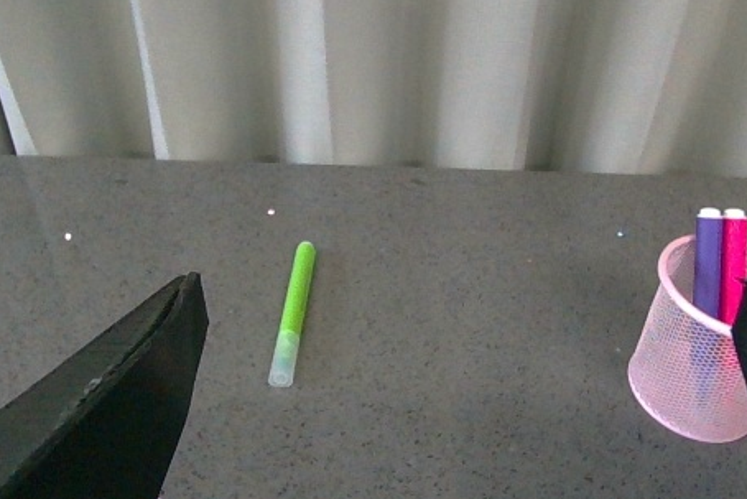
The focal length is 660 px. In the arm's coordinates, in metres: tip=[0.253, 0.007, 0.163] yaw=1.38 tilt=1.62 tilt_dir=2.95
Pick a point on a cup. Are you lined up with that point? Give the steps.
Cup: pixel (701, 371)
Spot straight below the gripper: below the image
Error right in the image ≈ 0.168 m
Error up in the image ≈ 0.194 m
Image right, in the arm's axes = (cos(yaw), sin(yaw)) = (cos(1.38), sin(1.38)) = (0.190, 0.982)
Image up, in the arm's axes = (-sin(yaw), cos(yaw)) = (-0.982, 0.190)
Move = error right × image right + error up × image up = 0.168 × (0.190, 0.982) + 0.194 × (-0.982, 0.190) = (-0.159, 0.202) m
Goal = tip + move = (0.253, 0.007) + (-0.159, 0.202) = (0.094, 0.209) m
Distance to move = √((-0.159)² + 0.202²) = 0.257 m
Lined up (within 0.02 m)? 0.257 ≥ 0.02, so no
